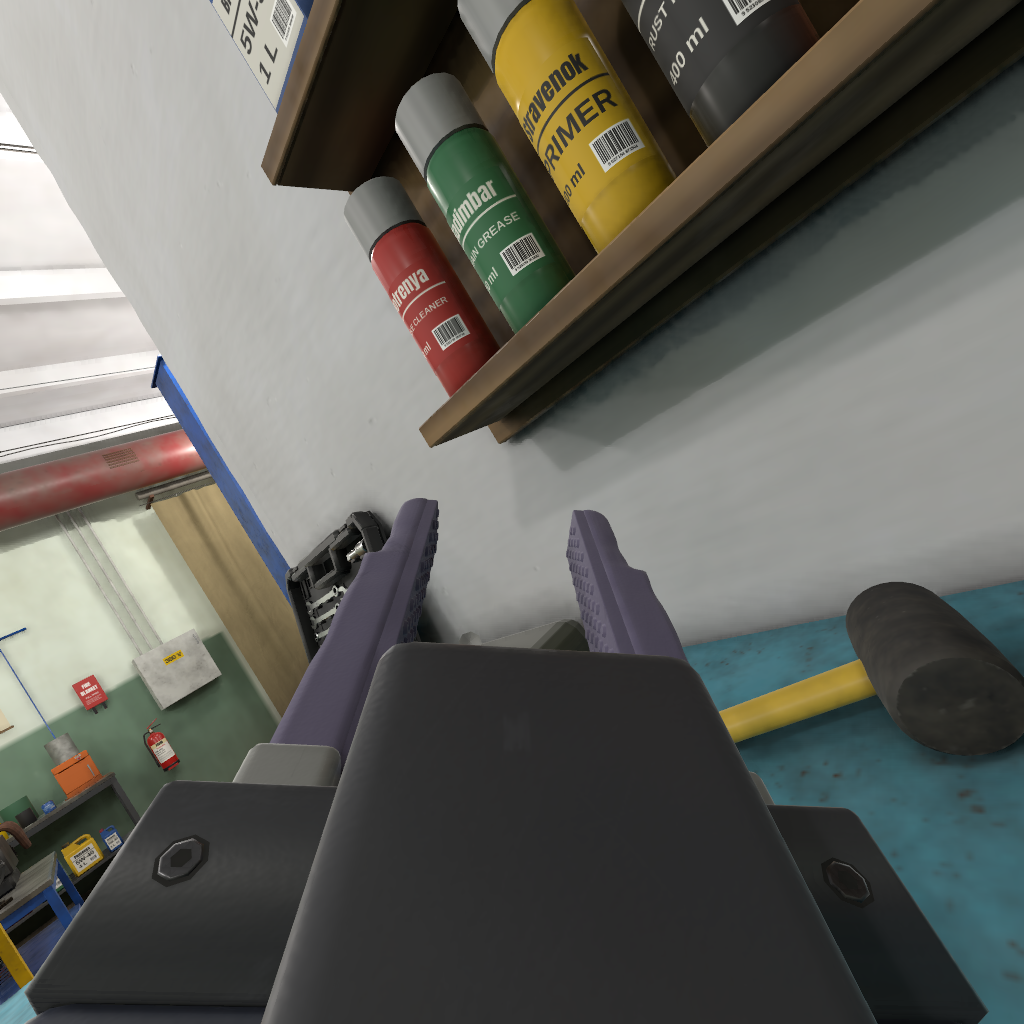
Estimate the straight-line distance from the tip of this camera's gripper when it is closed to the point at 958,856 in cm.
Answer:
23.4

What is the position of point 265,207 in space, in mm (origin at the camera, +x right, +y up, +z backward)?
(-326, 403, -679)

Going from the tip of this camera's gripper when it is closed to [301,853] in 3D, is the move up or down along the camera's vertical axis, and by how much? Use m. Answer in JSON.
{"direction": "down", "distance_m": 0.029}

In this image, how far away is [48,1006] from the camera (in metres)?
0.04

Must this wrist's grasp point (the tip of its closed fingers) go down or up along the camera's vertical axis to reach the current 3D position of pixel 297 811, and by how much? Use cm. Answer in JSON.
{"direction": "down", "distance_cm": 2.7}

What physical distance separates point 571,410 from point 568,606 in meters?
0.24

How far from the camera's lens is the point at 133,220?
914 mm

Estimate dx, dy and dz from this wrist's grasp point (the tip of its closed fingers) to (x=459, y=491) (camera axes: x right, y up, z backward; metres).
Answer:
(-0.065, 0.031, -0.488)

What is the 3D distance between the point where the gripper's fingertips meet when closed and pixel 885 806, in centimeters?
24.2

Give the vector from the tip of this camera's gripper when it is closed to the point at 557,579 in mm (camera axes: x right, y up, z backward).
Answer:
(57, -75, -441)

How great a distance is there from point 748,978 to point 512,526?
1.952 ft

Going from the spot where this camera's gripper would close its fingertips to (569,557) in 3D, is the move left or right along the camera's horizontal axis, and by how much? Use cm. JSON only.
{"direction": "right", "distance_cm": 2.1}

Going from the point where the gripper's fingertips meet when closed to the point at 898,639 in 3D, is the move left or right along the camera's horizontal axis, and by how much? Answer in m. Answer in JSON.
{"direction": "right", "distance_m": 0.200}

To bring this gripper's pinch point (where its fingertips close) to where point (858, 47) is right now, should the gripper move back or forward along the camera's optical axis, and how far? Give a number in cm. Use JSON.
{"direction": "forward", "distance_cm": 4.6}

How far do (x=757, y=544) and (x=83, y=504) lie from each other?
6.39m

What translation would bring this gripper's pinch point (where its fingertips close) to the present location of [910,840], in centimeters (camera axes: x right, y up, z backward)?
(17.9, -14.0, -5.8)

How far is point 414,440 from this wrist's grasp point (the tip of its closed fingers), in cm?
52.8

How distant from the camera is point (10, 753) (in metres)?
4.61

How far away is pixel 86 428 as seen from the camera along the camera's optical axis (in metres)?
5.56

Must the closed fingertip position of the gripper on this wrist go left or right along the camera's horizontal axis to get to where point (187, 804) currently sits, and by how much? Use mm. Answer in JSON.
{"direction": "left", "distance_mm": 32}
